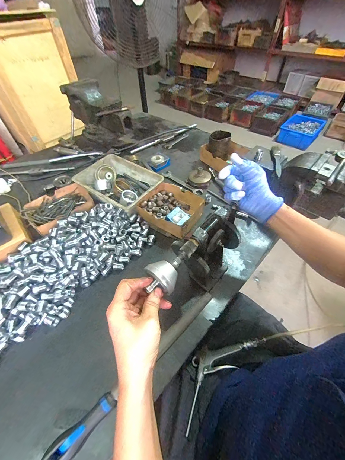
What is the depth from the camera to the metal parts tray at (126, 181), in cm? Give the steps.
Edge pixels: (72, 179), (164, 178)
Real size parallel to the image plane ~ 29.6 cm
Size in the image = sqrt((164 - 72)**2 + (179 - 178)**2) = 92 px
Focal length ~ 200 px
Depth = focal length * real size / size in the image = 200 * 29.6 / 92 = 64.3 cm
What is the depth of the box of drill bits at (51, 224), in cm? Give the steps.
Edge pixels: (31, 224), (87, 191)
Real size parallel to the image plane ~ 19.4 cm
Size in the image = sqrt((87 - 31)**2 + (224 - 191)**2) = 65 px
Depth = focal length * real size / size in the image = 200 * 19.4 / 65 = 59.7 cm
